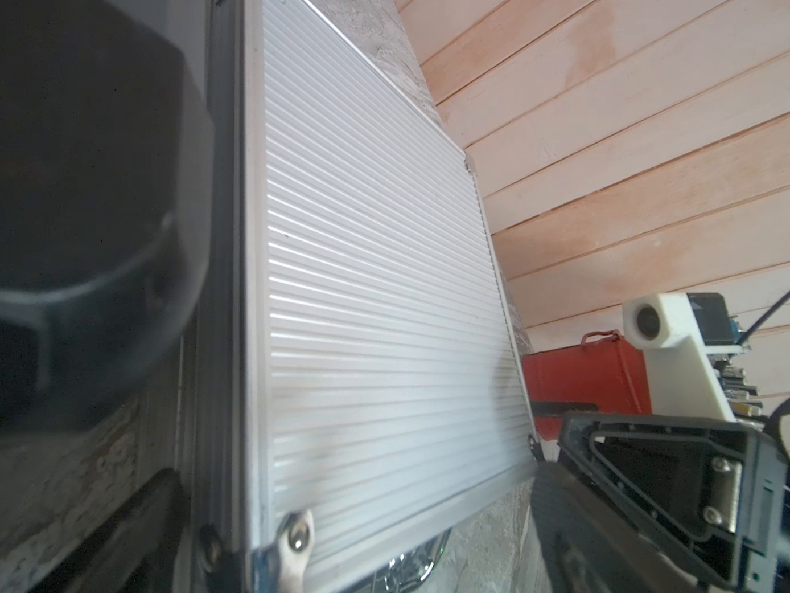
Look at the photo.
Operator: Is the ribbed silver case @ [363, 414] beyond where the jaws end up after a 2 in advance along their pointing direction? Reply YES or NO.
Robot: NO
